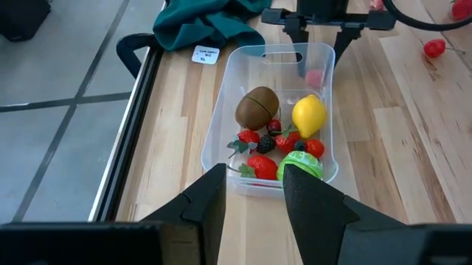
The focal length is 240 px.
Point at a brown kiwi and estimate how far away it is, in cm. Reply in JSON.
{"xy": [257, 108], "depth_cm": 31.7}
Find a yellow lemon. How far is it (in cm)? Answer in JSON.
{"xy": [308, 116], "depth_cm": 29.6}
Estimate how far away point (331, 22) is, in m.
0.309
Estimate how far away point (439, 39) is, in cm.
34.5
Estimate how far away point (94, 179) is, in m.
1.456
